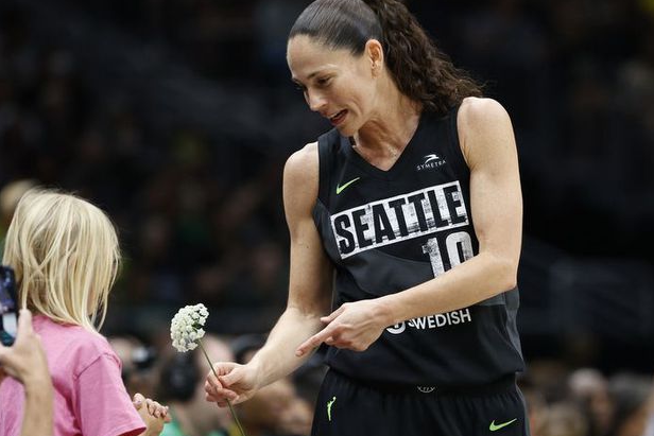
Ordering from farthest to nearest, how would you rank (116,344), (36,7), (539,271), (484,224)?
(36,7)
(539,271)
(116,344)
(484,224)

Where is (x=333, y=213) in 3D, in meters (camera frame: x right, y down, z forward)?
(0.02, -0.01, 7.75)

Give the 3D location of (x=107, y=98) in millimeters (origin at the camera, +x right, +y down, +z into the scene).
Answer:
(-2235, -1223, 26847)

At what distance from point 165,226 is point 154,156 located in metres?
3.15

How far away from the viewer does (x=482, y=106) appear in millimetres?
7541

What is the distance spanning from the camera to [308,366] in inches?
494

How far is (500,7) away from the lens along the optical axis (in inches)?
1062

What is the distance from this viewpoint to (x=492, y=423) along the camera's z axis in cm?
732

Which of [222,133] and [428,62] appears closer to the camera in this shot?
[428,62]

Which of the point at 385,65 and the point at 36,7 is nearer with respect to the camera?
the point at 385,65

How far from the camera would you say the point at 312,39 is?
7428 mm

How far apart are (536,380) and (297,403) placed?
253 inches

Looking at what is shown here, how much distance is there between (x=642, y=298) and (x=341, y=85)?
17350 millimetres

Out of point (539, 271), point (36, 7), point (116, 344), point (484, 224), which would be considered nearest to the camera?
point (484, 224)

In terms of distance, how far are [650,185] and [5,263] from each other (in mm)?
18806

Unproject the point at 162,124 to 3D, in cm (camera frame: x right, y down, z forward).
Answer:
(-166, -95, 2664)

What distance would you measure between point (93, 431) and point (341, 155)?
1367 mm

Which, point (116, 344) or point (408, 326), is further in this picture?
point (116, 344)

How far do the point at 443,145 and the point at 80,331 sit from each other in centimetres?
120

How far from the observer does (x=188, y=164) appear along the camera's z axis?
24751mm

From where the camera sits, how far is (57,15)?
28225 mm

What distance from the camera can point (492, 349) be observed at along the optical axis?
736 cm

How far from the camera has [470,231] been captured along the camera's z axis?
7504 mm
